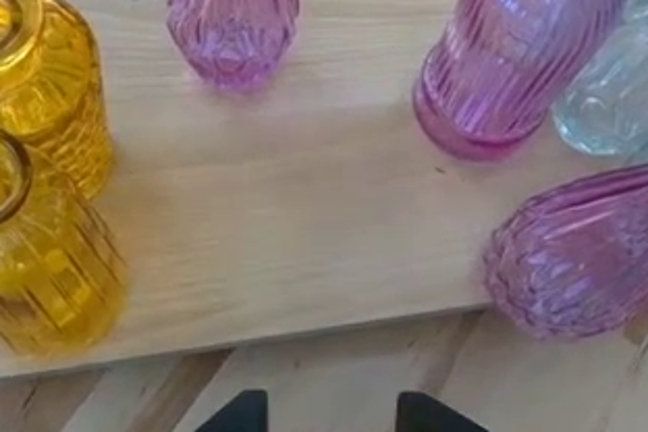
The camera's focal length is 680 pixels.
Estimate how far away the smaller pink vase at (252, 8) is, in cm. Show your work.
Real size ≈ 5.6 cm
Opposite edges: (169, 8), (298, 8)
Size in pixels = 298 - 169 = 129 px
Depth = focal length × real size / size in pixels = 680 × 5.6 / 129 = 29.5 cm
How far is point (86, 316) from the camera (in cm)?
27.0
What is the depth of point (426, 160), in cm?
33.4
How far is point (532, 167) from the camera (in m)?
0.34
